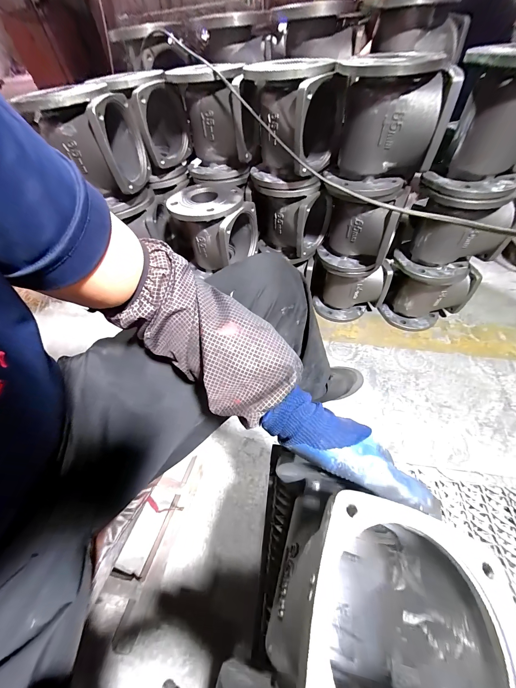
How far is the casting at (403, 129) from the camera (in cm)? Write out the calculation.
Endpoints: (405, 52), (404, 184)
True size ≈ 25.5 cm
Size in the image = √((405 - 404)² + (184 - 52)²) = 132 px
Focal length ≈ 260 px
Depth = focal length × true size / size in the image = 260 × 25.5 / 132 = 50.2 cm
